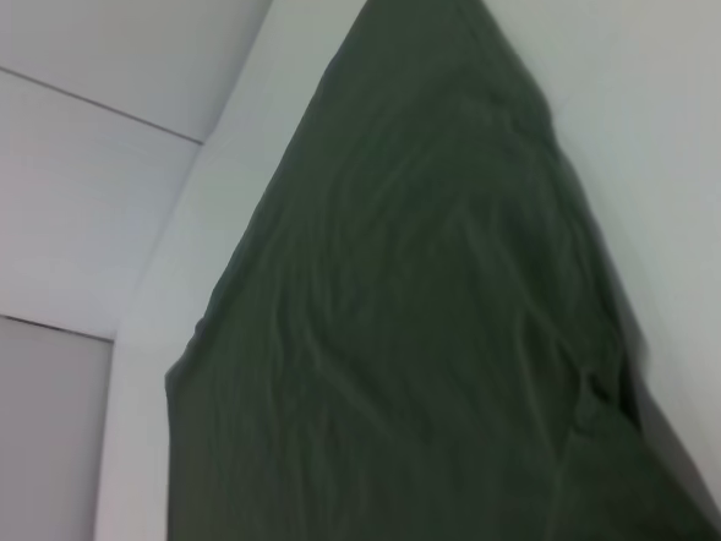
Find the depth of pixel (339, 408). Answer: 423 millimetres
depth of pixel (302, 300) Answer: 520 millimetres
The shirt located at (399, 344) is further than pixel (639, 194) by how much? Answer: 114 millimetres
